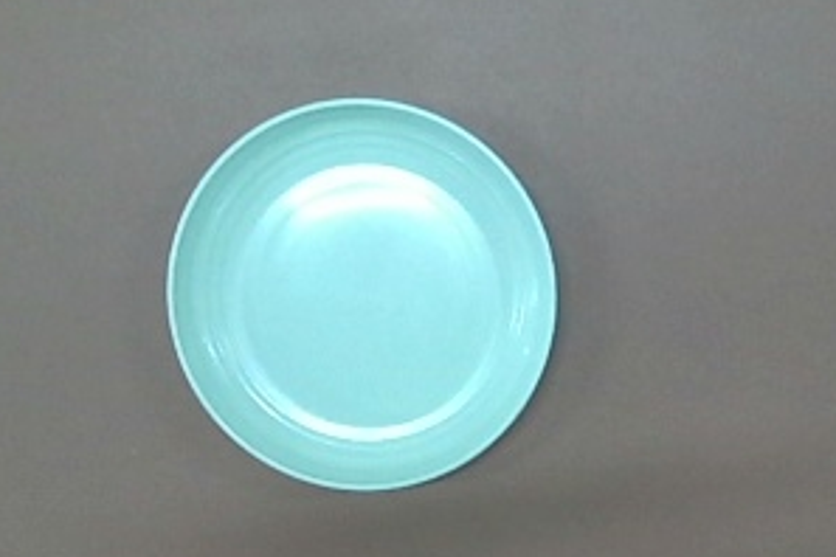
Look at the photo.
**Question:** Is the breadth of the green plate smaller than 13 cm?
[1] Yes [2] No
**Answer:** 2

